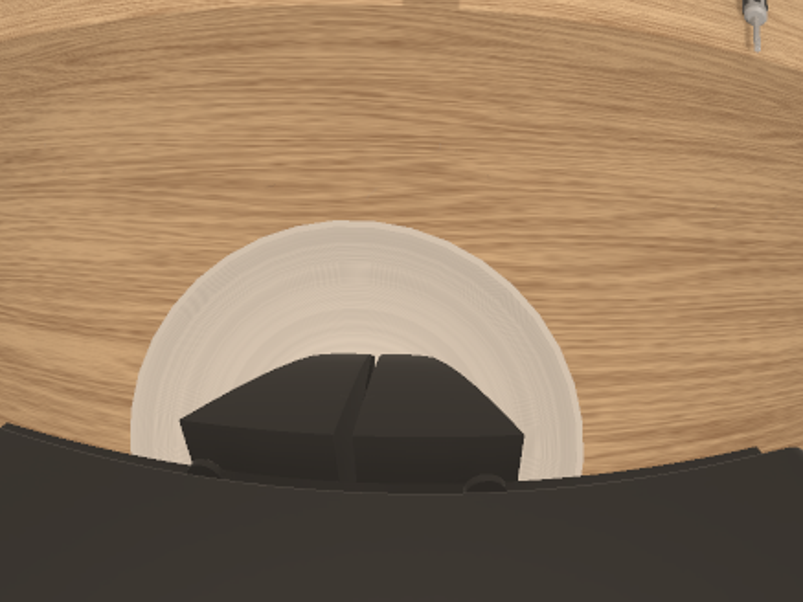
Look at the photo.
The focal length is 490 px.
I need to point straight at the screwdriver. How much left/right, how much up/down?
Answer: 29.4 cm to the right, 15.6 cm up
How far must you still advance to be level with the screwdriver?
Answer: roughly 27.0 cm
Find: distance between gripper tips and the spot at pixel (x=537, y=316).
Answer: roughly 11.5 cm
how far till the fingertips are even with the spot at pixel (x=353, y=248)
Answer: roughly 11.8 cm
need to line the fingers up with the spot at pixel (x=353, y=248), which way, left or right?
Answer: left
